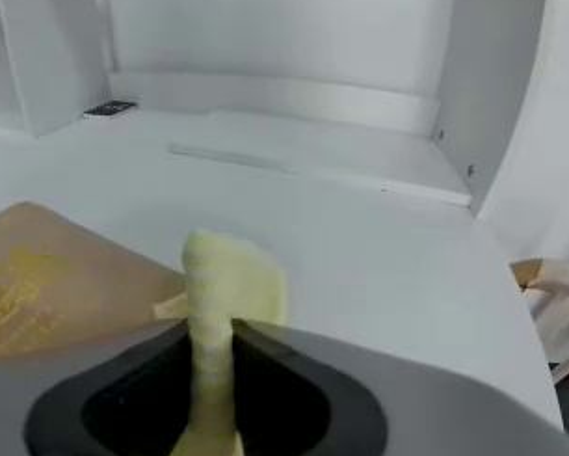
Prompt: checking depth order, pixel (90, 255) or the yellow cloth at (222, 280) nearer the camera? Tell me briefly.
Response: The yellow cloth at (222, 280), by the look of it.

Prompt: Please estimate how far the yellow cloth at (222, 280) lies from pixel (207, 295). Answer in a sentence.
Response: That's roughly 0.8 cm.

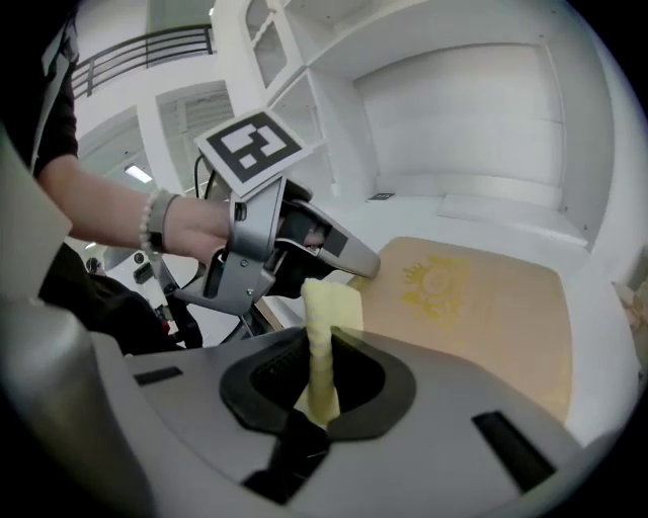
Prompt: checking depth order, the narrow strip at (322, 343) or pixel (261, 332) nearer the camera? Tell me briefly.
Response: The narrow strip at (322, 343), by the look of it.

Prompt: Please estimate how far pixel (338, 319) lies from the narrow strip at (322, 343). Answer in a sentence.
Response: That's roughly 2.1 cm.

